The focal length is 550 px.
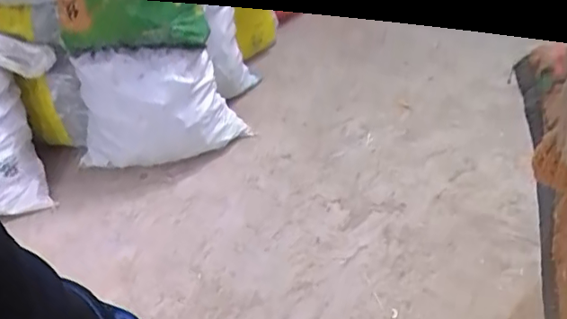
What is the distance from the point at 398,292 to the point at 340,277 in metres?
0.11

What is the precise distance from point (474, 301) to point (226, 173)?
0.60 m

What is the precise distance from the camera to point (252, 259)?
1083 mm

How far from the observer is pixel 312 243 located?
110.1cm

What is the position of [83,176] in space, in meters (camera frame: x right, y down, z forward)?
(-0.496, 0.042, 1.351)

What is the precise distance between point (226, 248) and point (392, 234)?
338 mm

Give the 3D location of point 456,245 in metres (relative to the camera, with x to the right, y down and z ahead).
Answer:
(0.361, 0.181, 1.141)

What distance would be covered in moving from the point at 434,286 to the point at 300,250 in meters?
0.26

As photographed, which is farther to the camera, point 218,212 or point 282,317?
point 218,212

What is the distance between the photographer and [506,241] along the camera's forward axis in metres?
1.10

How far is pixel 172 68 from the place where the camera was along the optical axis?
1.18m

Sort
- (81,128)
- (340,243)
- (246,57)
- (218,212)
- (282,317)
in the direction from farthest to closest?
1. (246,57)
2. (81,128)
3. (218,212)
4. (340,243)
5. (282,317)

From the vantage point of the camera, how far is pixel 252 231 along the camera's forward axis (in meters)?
1.13

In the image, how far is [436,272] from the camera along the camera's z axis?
3.388 feet

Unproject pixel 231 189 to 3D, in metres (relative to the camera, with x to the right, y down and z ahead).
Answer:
(-0.116, 0.066, 1.217)

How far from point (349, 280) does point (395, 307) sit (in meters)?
0.10

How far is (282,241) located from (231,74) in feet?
1.61

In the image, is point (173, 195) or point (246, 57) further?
point (246, 57)

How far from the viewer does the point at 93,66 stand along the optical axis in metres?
1.21

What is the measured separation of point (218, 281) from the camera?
1064 mm

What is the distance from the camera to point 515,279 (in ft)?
3.36

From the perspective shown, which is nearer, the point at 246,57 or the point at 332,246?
the point at 332,246

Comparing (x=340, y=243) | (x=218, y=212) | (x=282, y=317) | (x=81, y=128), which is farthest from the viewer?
(x=81, y=128)
